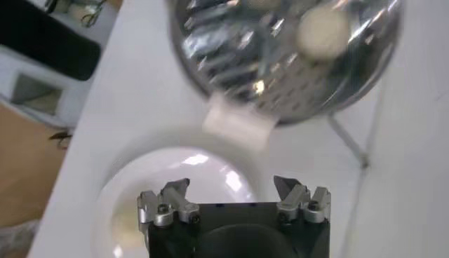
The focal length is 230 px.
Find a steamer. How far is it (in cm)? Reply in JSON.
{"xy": [280, 49], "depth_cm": 33.8}
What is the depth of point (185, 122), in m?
0.466
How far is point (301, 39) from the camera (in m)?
0.339
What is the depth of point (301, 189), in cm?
19.0
